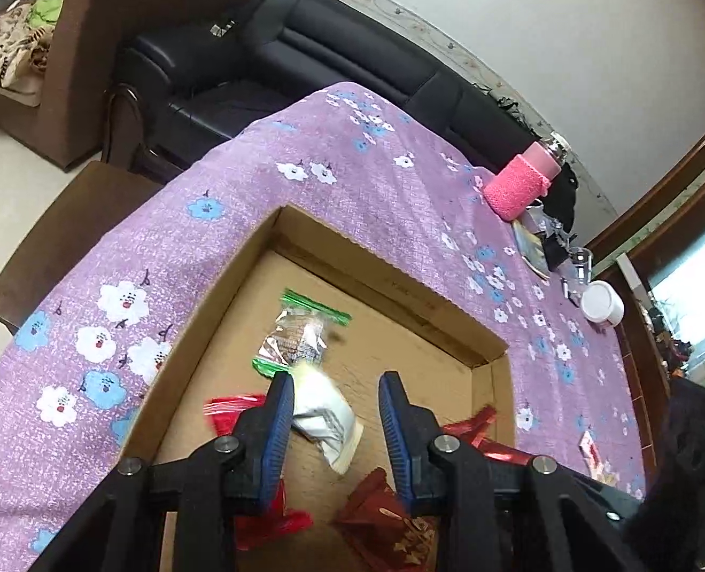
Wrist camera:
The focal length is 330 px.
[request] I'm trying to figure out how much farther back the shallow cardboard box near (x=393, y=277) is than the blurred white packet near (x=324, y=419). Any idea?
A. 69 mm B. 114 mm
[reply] A
